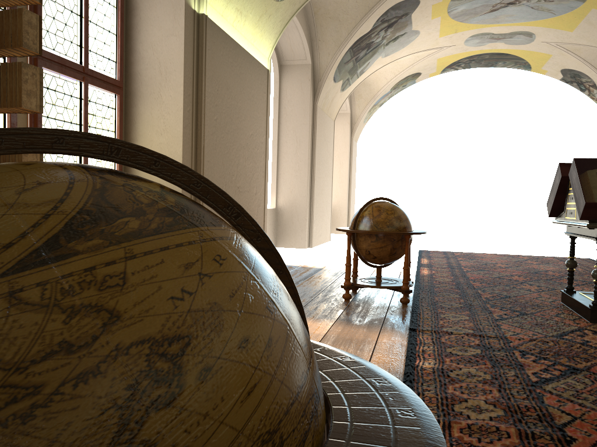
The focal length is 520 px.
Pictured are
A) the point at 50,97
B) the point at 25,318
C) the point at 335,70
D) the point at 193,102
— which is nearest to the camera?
the point at 25,318

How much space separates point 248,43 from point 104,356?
30.7 feet

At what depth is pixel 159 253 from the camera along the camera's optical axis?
2.12 feet

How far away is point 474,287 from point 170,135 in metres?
5.35

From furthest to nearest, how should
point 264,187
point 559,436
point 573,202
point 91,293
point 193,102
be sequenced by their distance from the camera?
1. point 264,187
2. point 193,102
3. point 573,202
4. point 559,436
5. point 91,293

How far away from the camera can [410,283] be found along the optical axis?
7.25 meters

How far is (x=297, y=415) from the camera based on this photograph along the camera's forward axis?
0.70 meters

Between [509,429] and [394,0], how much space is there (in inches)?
504

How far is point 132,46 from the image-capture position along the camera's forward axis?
7.20 m

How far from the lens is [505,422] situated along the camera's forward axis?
317 cm

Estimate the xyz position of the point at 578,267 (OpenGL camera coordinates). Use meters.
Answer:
(6.46, -0.78, -11.91)

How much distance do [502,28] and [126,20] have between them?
1469cm

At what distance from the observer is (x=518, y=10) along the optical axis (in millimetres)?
16011

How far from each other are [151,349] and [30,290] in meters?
0.14

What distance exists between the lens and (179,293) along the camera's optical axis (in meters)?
0.62

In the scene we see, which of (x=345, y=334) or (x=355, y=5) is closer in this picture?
(x=345, y=334)

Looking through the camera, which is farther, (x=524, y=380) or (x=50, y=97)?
(x=50, y=97)

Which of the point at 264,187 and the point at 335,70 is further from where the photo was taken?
the point at 335,70

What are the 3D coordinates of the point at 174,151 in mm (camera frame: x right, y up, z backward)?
(-1718, 1136, -7135)

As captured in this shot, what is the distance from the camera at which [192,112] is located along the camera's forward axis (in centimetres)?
733

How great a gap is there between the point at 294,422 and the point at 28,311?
36 centimetres

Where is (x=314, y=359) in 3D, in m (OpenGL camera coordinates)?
(0.03, -0.21, -0.85)

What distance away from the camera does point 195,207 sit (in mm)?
819
